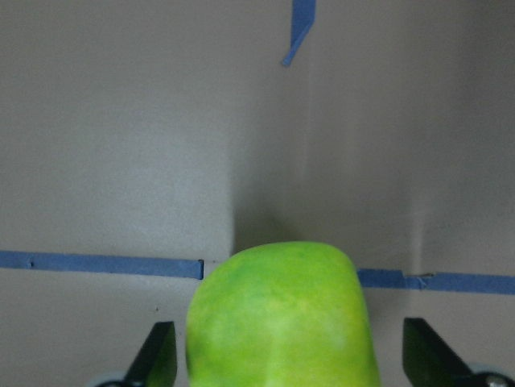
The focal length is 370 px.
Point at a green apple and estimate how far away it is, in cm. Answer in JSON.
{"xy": [278, 318], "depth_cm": 12.3}
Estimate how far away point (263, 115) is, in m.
0.17
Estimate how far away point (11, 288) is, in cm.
20.3
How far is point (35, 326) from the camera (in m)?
0.21
